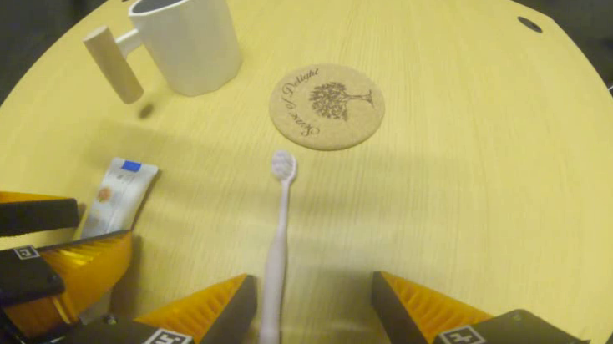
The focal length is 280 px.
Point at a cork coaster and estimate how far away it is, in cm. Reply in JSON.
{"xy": [326, 106], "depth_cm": 21.5}
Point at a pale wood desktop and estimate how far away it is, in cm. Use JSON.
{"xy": [490, 199], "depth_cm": 17.0}
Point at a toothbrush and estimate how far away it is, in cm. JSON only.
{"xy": [278, 250], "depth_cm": 16.4}
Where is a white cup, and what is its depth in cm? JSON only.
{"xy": [189, 38], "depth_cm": 16.7}
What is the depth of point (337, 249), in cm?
16.5
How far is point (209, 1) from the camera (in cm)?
15.2
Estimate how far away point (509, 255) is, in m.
0.150
